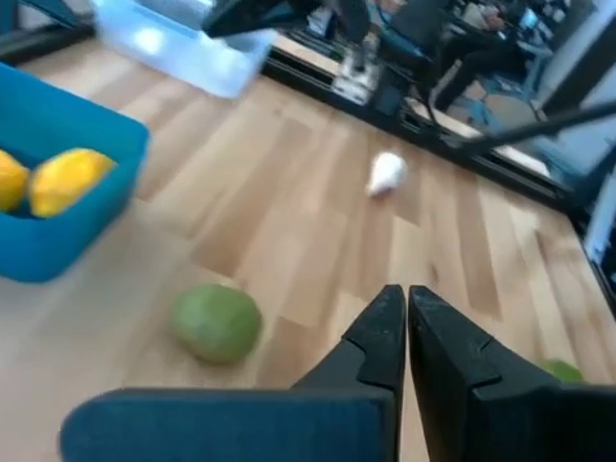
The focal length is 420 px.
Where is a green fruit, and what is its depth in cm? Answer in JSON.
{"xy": [216, 313], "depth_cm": 26.0}
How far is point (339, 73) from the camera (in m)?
0.710
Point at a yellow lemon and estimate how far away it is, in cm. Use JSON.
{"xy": [67, 175], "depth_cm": 27.9}
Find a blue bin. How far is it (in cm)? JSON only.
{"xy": [25, 117], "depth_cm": 31.5}
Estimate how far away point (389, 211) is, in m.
0.493
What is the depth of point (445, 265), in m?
0.464
